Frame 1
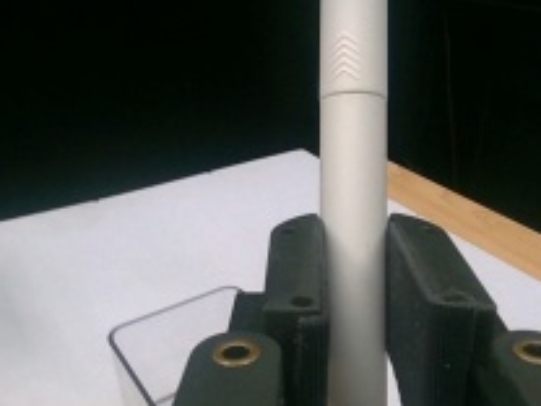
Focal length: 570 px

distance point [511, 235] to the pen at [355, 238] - 496 millimetres
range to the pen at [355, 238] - 93 millimetres
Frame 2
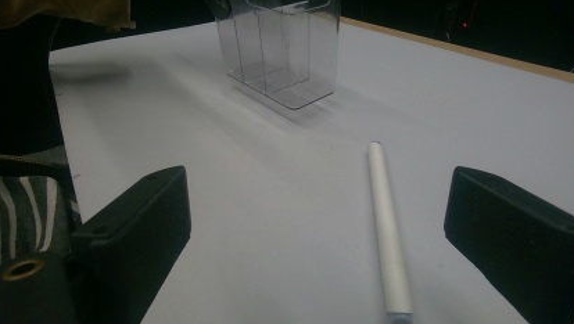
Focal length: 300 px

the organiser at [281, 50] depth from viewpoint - 247 millimetres
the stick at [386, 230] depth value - 176 millimetres
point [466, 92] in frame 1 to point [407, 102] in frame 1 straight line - 217 millimetres
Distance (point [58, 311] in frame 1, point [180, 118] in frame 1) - 521 millimetres
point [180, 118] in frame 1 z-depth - 888 millimetres
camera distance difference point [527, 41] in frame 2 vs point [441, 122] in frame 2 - 1262 millimetres
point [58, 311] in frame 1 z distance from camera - 411 millimetres
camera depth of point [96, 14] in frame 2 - 381 millimetres
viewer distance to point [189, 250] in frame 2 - 180 millimetres
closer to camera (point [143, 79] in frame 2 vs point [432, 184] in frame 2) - point [432, 184] in frame 2
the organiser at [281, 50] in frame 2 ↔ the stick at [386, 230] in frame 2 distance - 162 millimetres
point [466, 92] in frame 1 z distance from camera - 1620 millimetres
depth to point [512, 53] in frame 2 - 1643 millimetres
